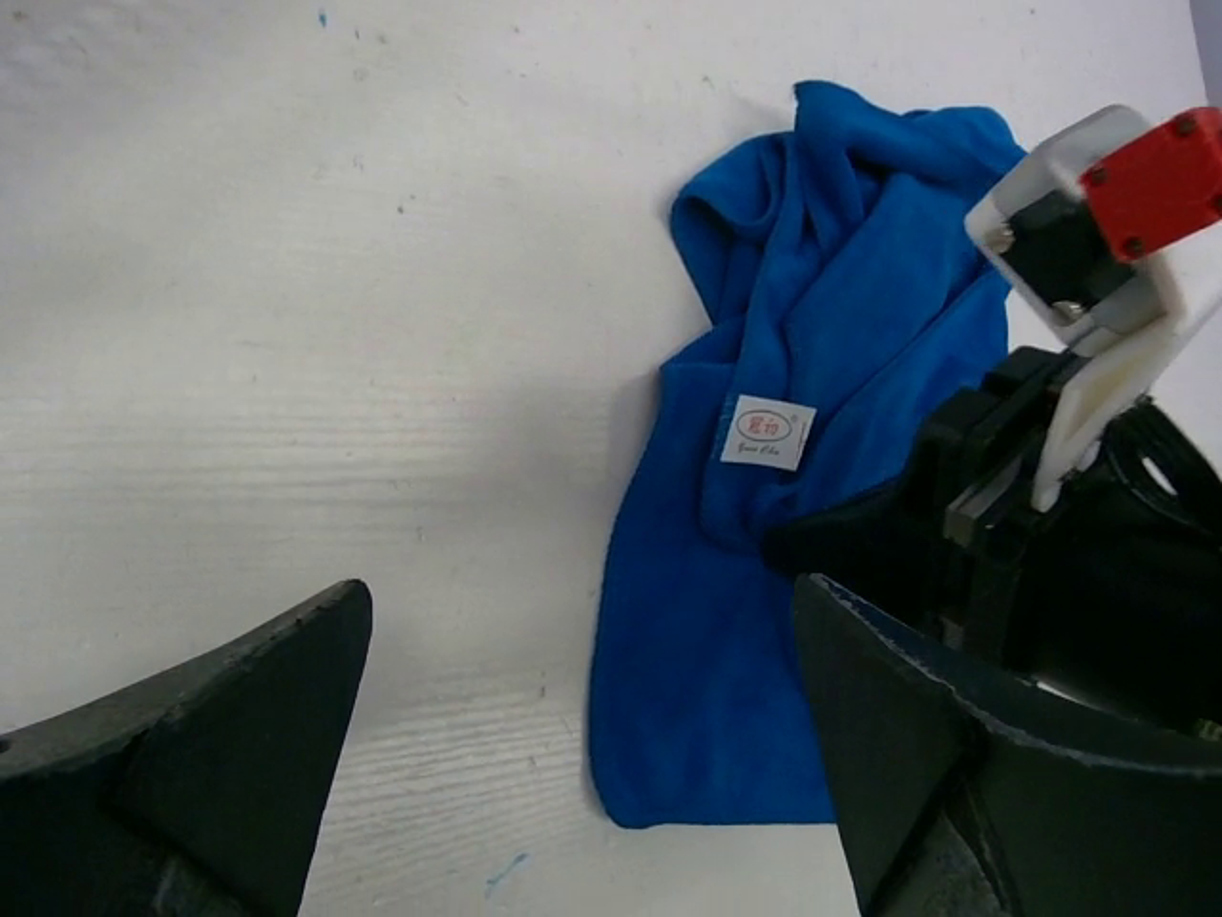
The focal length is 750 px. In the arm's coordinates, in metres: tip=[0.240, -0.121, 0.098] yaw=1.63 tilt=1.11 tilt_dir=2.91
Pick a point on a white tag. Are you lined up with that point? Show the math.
White tag: pixel (770, 430)
Spot straight below the gripper: (440, 592)
Error right in the picture ≈ 0.115 m
Error up in the picture ≈ 0.060 m
Picture right, in the arm's axes = (cos(yaw), sin(yaw)) = (cos(1.63), sin(1.63)) = (-0.059, 0.998)
Picture up, in the arm's axes = (-sin(yaw), cos(yaw)) = (-0.998, -0.059)
Move = error right × picture right + error up × picture up = 0.115 × (-0.059, 0.998) + 0.060 × (-0.998, -0.059) = (-0.067, 0.111) m
Goal = tip + move = (0.240, -0.121) + (-0.067, 0.111) = (0.173, -0.010) m
Distance to move = √((-0.067)² + 0.111²) = 0.130 m
Lined up (within 0.02 m)? 0.130 ≥ 0.02, so no
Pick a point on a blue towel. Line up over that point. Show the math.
Blue towel: pixel (842, 281)
Spot straight below the gripper: (440, 592)
Error right in the picture ≈ 0.149 m
Error up in the picture ≈ 0.123 m
Picture right, in the arm's axes = (cos(yaw), sin(yaw)) = (cos(1.63), sin(1.63)) = (-0.059, 0.998)
Picture up, in the arm's axes = (-sin(yaw), cos(yaw)) = (-0.998, -0.059)
Move = error right × picture right + error up × picture up = 0.149 × (-0.059, 0.998) + 0.123 × (-0.998, -0.059) = (-0.132, 0.141) m
Goal = tip + move = (0.240, -0.121) + (-0.132, 0.141) = (0.108, 0.020) m
Distance to move = √((-0.132)² + 0.141²) = 0.193 m
Lined up before moving (within 0.02 m)? 0.193 ≥ 0.02, so no
